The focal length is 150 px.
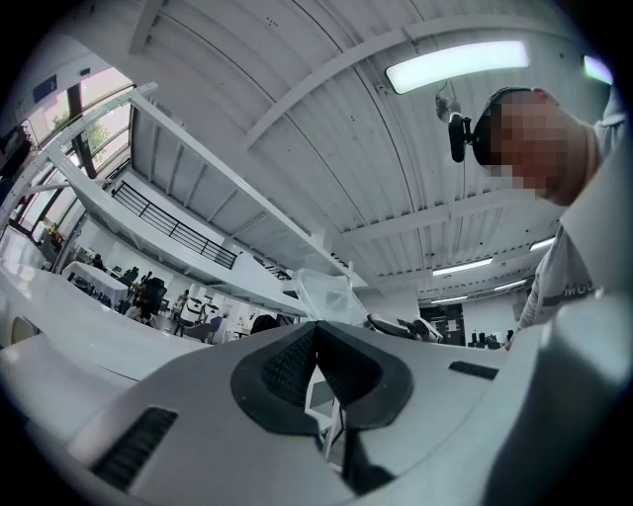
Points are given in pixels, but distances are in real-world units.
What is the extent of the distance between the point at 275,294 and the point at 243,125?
1.651 meters

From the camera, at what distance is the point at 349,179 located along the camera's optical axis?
1642mm

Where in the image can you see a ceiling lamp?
[456,64]

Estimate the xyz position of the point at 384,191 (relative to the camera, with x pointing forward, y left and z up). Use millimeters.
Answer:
(1690, -866, 745)

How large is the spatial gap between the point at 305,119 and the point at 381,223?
66.95 inches

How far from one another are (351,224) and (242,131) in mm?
1923

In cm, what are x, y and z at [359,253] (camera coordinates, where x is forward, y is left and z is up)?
(300.3, -92.7, -4.9)

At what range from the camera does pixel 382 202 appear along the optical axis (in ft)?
6.034

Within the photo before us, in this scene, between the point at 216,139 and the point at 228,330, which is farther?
the point at 228,330

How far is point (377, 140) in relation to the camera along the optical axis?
1.196m

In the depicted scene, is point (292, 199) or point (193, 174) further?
point (292, 199)

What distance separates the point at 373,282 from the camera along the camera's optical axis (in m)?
3.660

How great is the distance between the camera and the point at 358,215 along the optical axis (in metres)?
2.139

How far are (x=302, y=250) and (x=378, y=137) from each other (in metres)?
1.290

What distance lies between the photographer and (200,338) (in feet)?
5.405

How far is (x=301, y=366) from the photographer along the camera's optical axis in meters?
0.084

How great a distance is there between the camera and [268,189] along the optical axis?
1603 mm
